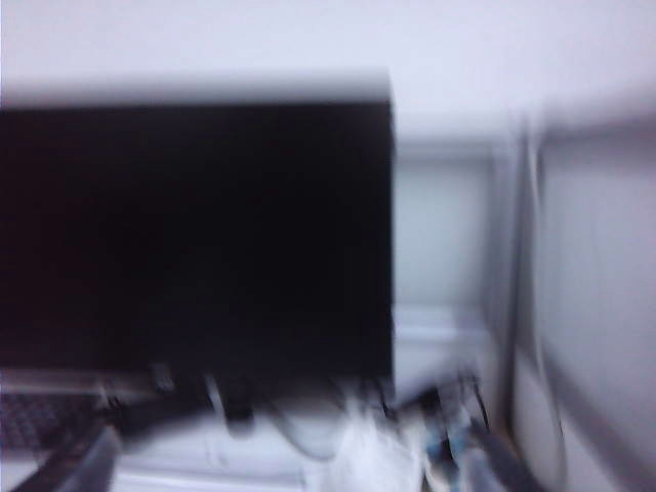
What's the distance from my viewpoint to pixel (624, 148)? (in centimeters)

It's roughly 41.9 cm from the lens.

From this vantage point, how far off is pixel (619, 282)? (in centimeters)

42.1 cm.

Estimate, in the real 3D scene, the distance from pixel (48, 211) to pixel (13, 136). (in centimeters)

~8.8 cm

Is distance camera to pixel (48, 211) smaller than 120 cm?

Yes

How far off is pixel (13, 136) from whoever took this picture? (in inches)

It's about 20.3 in away.

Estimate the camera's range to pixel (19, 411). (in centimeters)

It's 59.9 cm away.

